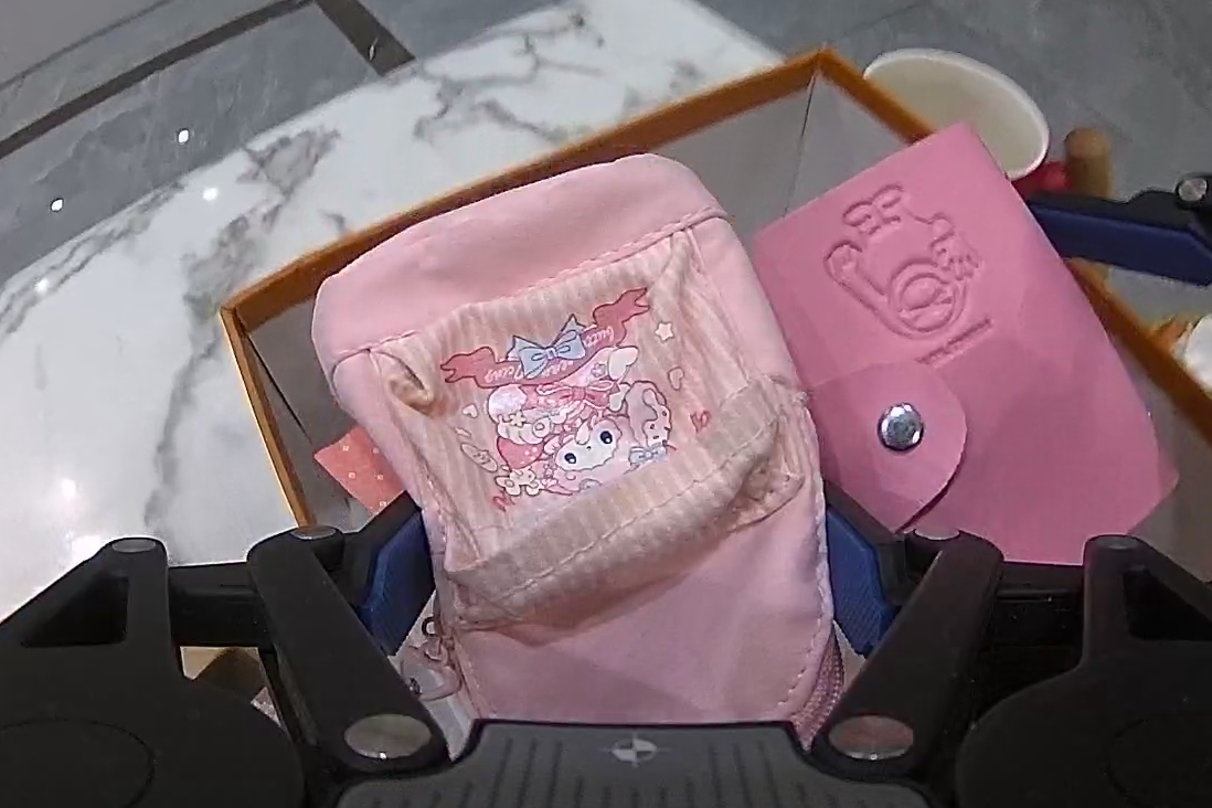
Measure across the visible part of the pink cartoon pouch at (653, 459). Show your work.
Real span: about 6.3 cm
Opposite edges: (432, 555), (800, 397)
Apparent span = sqrt((800 - 432)^2 + (555 - 397)^2) = 400 px
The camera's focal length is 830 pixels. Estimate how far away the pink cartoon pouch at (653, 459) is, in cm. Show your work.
Distance from the camera = focal length * real span / apparent span = 830 * 6.3 / 400 = 13.1 cm
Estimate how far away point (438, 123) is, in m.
0.422
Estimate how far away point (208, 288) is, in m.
0.350
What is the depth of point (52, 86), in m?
1.117
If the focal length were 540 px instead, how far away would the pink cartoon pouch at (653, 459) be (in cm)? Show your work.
Distance from the camera = focal length * real span / apparent span = 540 * 6.3 / 400 = 8.5 cm
